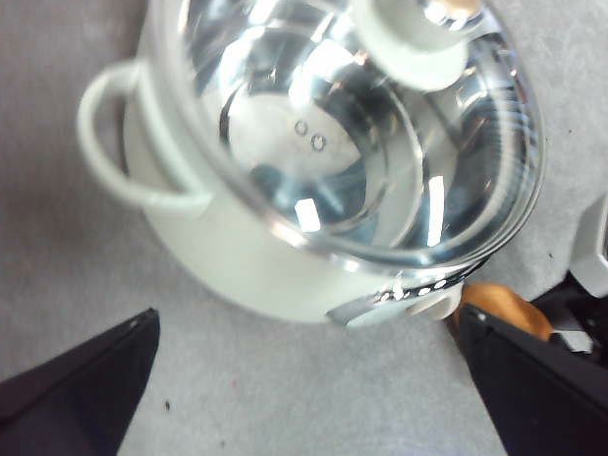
Does this frame include the lid? Format: JSON
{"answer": true}
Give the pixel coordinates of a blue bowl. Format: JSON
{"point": null}
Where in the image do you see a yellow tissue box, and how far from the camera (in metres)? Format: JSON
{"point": null, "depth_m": null}
